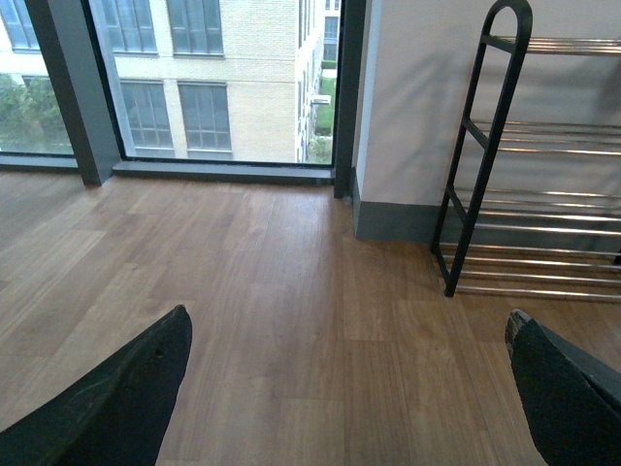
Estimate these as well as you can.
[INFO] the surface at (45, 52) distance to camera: 119.4 centimeters.
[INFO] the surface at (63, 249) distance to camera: 100.9 centimeters.
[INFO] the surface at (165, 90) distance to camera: 142.4 centimeters.
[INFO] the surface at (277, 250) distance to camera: 101.1 centimeters.
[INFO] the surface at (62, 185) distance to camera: 136.7 centimeters.
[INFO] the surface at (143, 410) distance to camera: 7.7 centimeters.
